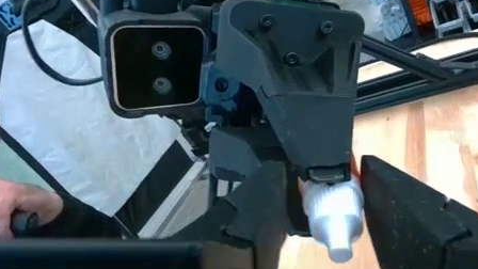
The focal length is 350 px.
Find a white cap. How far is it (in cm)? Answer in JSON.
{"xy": [331, 215], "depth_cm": 9.2}
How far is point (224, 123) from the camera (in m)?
0.176
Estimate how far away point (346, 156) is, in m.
0.106
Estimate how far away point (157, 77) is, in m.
0.169
